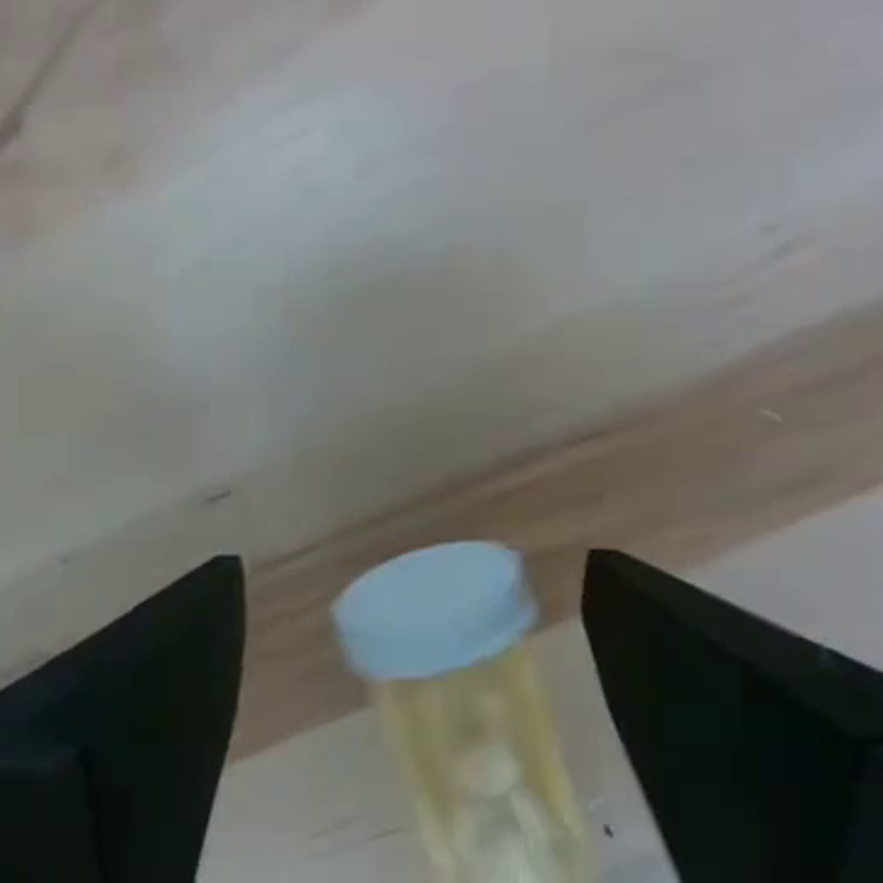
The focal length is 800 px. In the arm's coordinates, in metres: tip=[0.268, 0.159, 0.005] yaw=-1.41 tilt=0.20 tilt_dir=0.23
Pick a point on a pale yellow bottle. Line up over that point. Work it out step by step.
Pale yellow bottle: at (435, 614)
Going straight down, the gripper lands at: (405, 566)
Error right in the image ~ 0.004 m
Error up in the image ~ -0.006 m
Image right, in the arm's axes = (cos(yaw), sin(yaw)) = (cos(-1.41), sin(-1.41)) = (0.160, -0.987)
Image up, in the arm's axes = (-sin(yaw), cos(yaw)) = (0.987, 0.160)
Move = error right * image right + error up * image up = 0.004 * (0.160, -0.987) + (-0.006) * (0.987, 0.160) = (-0.005, -0.005) m
Goal = tip + move = (0.268, 0.159) + (-0.005, -0.005) = (0.263, 0.154) m
Distance to move = sqrt((-0.005)**2 + (-0.005)**2) = 0.007 m
Lined up already (within 0.02 m)? 0.007 < 0.02, so yes
